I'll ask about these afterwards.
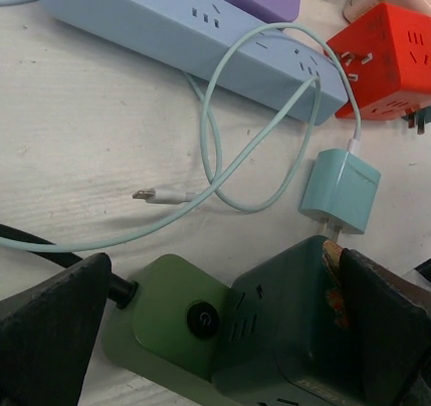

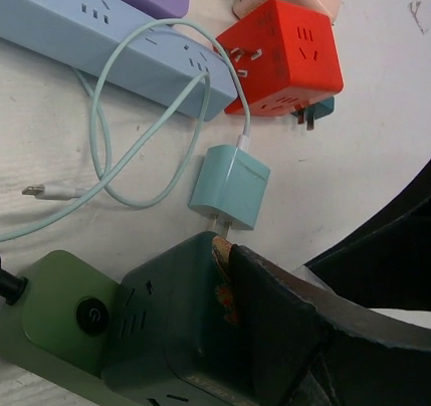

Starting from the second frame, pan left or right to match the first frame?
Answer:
Left.
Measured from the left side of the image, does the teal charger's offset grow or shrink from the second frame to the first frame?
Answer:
Grow.
